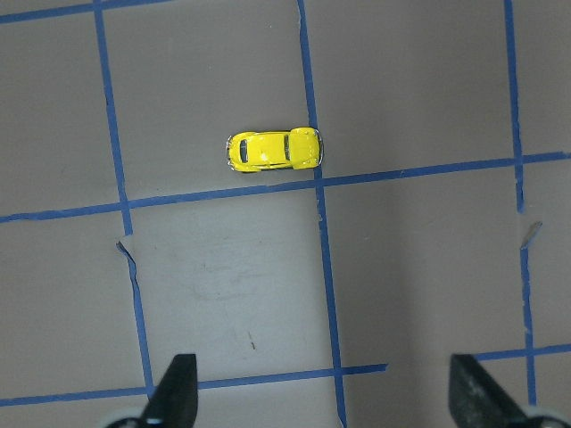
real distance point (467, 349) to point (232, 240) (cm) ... 32.6
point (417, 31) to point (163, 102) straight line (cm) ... 31.3
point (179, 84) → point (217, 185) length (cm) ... 12.9
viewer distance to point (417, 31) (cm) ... 48.6
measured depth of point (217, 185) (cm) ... 50.6
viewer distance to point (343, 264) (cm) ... 51.1
